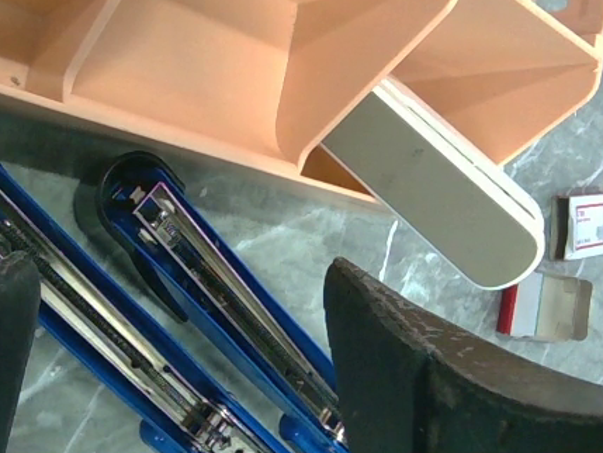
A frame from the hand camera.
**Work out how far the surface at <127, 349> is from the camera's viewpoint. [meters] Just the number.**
0.180

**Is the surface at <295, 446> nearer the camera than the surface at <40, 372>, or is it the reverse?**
surface at <40, 372>

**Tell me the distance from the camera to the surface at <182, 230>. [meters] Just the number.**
0.188

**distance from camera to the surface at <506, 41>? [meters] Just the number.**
0.211

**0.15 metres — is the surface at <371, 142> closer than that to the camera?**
No

